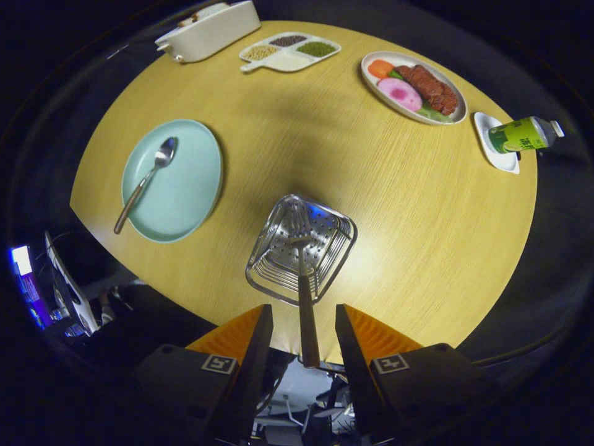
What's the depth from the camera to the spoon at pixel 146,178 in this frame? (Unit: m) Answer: 0.275 m
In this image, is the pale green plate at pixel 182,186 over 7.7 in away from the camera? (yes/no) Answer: yes
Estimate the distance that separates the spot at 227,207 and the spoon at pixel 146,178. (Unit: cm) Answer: 17.6 cm
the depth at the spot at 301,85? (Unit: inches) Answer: 10.3 in
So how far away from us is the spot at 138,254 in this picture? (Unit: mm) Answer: 302 mm
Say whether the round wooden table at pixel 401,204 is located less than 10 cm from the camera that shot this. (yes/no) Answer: no
